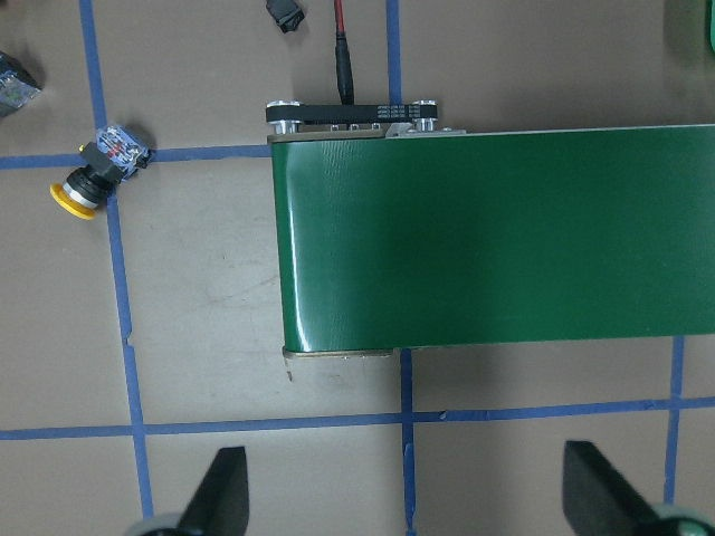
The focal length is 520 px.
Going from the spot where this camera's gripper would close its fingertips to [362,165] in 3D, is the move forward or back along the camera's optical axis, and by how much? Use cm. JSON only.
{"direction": "forward", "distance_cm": 19.5}

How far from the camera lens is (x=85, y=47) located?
40.9 centimetres

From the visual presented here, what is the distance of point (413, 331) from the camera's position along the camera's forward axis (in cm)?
37.4

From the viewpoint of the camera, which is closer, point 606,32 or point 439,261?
point 439,261

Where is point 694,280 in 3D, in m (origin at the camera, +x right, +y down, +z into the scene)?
(0.241, 0.008, 0.373)

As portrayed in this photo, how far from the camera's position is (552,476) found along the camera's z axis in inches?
18.62

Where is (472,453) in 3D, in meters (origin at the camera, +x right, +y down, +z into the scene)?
(0.101, 0.166, 0.468)

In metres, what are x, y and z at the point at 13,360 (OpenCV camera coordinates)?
(-0.302, 0.079, 0.450)

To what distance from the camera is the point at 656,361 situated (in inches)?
17.94

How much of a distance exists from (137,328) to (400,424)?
0.802 feet

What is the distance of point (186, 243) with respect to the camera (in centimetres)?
43.5

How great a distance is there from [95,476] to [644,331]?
1.566 feet

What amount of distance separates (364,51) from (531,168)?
0.16 m

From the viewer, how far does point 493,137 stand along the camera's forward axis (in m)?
0.35

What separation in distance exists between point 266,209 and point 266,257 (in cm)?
4.0

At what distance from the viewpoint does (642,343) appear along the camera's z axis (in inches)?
17.84

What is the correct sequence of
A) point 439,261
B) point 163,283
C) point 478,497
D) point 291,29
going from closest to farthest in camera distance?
point 439,261 → point 291,29 → point 163,283 → point 478,497

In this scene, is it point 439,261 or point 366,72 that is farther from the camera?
point 366,72

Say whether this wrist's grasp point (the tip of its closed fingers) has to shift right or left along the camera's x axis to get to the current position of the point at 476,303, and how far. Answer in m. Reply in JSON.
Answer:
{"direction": "right", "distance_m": 0.071}

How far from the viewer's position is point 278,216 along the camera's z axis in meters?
0.36

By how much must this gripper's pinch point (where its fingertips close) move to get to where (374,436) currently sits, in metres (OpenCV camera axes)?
(0.000, 0.092, 0.304)

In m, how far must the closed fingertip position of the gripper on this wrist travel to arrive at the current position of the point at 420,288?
0.22

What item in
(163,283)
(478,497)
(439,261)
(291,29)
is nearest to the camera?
(439,261)

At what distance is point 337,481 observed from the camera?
472 mm

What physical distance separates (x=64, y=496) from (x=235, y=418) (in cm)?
17.6

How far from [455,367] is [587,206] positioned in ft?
0.58

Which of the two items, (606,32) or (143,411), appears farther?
(143,411)
